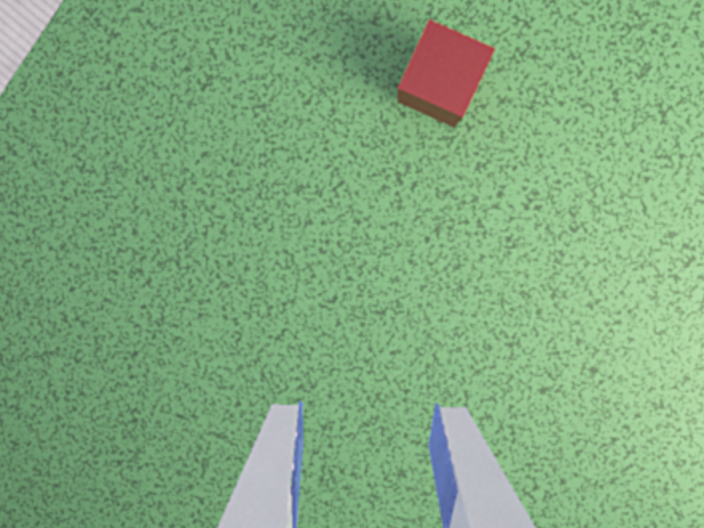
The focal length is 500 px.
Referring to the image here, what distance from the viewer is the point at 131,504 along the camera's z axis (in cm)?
36.8

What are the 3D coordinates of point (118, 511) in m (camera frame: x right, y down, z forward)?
(-0.172, 0.182, 0.369)

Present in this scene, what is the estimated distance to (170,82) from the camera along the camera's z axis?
0.329 metres

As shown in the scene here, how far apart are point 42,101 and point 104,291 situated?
0.136 m

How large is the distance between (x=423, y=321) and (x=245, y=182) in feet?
0.496

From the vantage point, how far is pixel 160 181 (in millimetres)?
338

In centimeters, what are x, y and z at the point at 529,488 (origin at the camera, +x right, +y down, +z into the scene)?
(12.0, 15.2, 34.3)

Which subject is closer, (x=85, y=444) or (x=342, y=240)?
(x=342, y=240)

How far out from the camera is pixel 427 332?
0.336 meters

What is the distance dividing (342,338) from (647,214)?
0.210 metres

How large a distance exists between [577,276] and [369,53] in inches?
7.68

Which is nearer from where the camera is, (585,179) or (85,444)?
(585,179)

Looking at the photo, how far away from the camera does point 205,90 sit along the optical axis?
1.076 feet

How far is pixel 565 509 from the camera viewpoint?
0.342 m

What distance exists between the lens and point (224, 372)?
35.0 centimetres

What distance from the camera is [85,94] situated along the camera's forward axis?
33.5 cm
